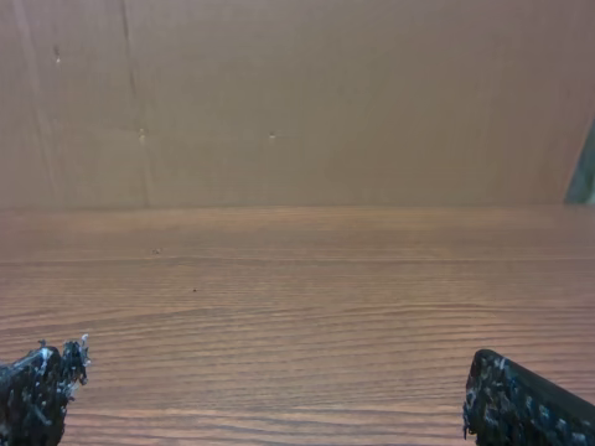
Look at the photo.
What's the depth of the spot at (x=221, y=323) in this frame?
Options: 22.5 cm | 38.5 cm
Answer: 38.5 cm
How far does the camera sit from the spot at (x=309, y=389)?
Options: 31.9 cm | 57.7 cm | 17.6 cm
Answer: 31.9 cm
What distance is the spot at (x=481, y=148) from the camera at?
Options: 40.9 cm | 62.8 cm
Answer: 62.8 cm
